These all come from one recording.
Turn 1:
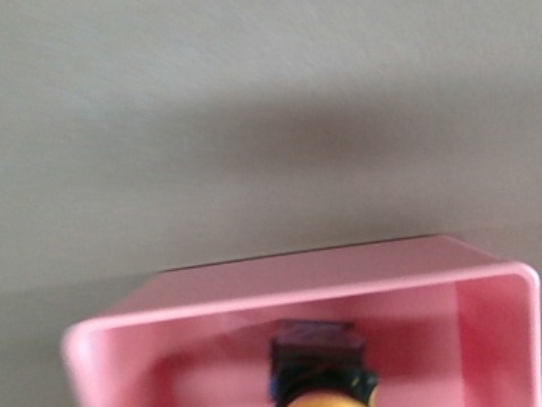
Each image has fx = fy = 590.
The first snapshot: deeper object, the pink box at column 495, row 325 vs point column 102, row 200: Point column 102, row 200
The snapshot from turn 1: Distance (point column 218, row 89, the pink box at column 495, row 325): 5.6 in
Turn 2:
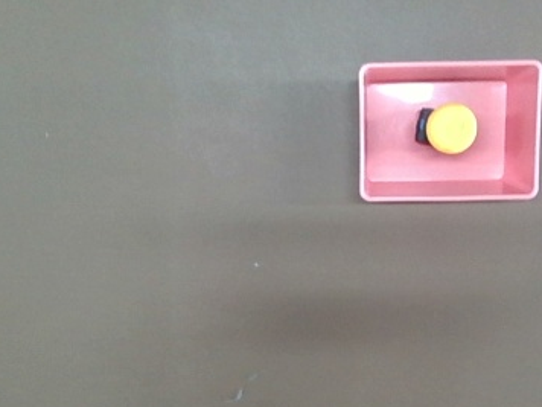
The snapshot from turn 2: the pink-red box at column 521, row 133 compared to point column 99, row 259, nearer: The pink-red box at column 521, row 133
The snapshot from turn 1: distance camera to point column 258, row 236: 9.9 in
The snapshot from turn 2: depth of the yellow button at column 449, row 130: 17.7 in
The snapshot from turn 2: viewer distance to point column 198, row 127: 22.0 in
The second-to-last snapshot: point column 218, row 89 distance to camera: 9.5 in
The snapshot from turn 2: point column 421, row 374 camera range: 22.1 in
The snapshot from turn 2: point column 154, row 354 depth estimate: 23.2 in
